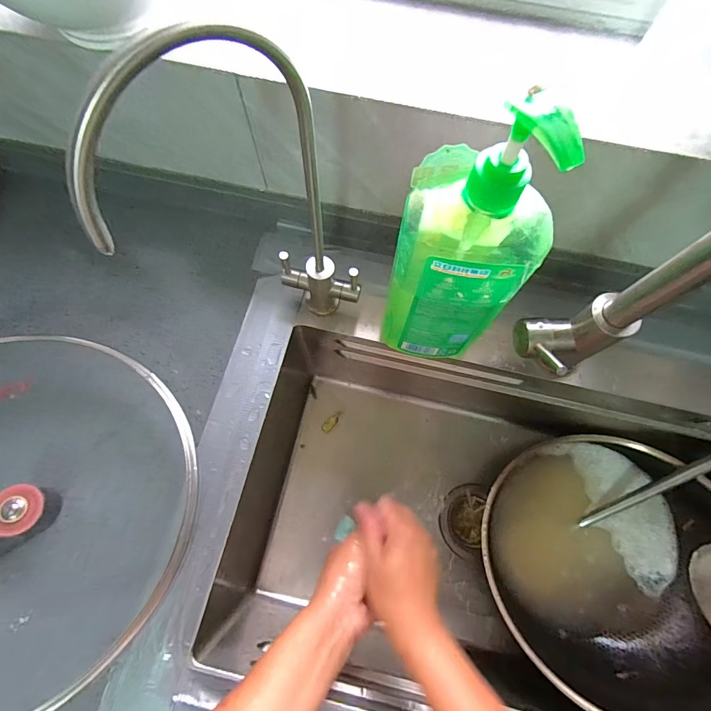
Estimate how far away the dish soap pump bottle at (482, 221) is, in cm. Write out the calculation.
Edge pixels: (535, 86), (430, 358)
Physical size ≈ 24.2 cm
Apparent size = √((535 − 430)² + (358 − 86)²) = 292 px
Focal length ≈ 380 px
Depth = focal length × physical size ÷ apparent size = 380 × 24.2 ÷ 292 = 31.5 cm
